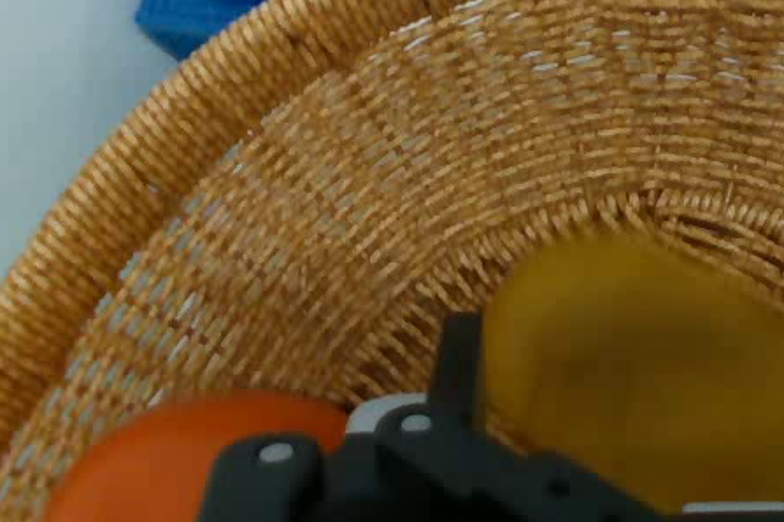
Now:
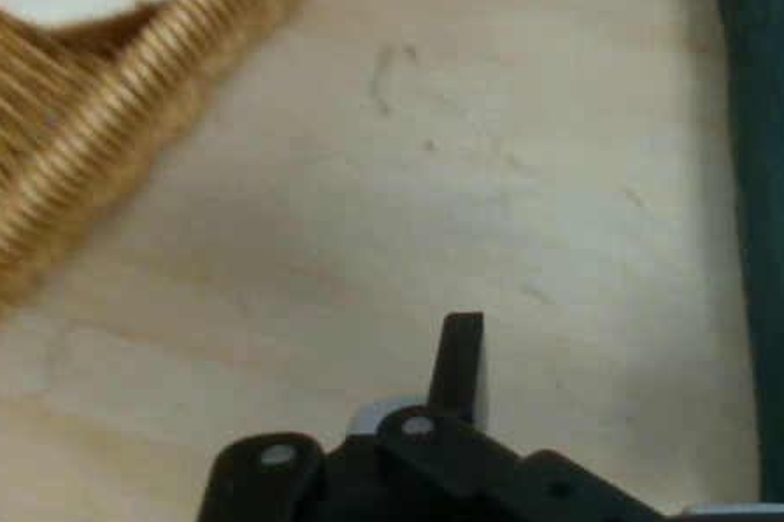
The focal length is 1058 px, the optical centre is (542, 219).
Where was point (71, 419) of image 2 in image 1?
out of view
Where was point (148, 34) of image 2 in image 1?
out of view
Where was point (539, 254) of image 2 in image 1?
out of view
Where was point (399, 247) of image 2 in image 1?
out of view
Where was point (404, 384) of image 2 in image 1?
out of view
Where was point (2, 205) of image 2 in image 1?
out of view
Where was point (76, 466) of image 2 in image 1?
out of view
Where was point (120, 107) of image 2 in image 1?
out of view
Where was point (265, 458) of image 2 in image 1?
on the gripper
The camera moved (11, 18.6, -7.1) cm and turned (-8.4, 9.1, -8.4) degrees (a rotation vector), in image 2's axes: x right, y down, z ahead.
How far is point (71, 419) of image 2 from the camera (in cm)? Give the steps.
In image 1: out of view, so can't triangulate
Depth by eye ≈ 28.7 cm
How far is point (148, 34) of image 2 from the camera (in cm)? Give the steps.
In image 1: out of view, so can't triangulate
Depth by eye ≈ 22.9 cm
